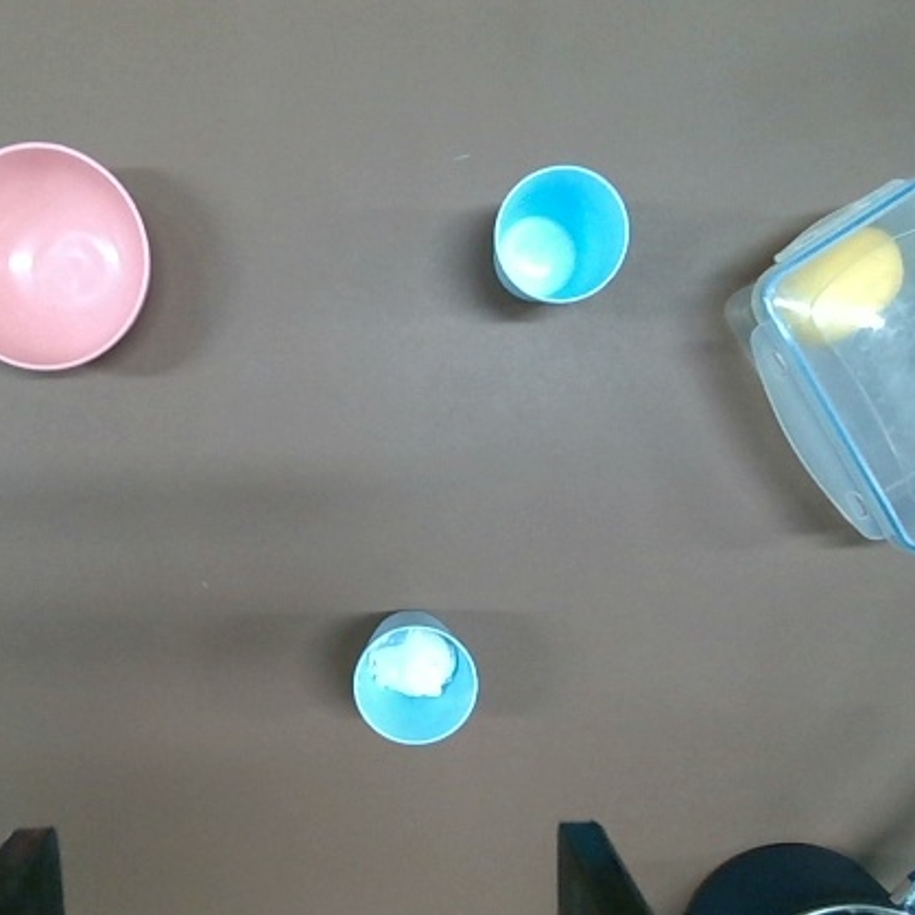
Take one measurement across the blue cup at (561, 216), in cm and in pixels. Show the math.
Real size ≈ 8.2 cm
Opposite edges: (561, 167), (561, 302)
Apparent size = 302 - 167 = 135 px
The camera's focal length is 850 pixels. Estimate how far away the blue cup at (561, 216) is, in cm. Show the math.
Distance from the camera = focal length × real size / apparent size = 850 × 8.2 / 135 = 51.6 cm
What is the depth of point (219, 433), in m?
0.583
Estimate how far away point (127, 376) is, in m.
0.578
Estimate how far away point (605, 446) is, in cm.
58.0
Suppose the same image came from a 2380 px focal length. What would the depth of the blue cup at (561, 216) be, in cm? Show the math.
Distance from the camera = focal length × real size / apparent size = 2380 × 8.2 / 135 = 144.6 cm
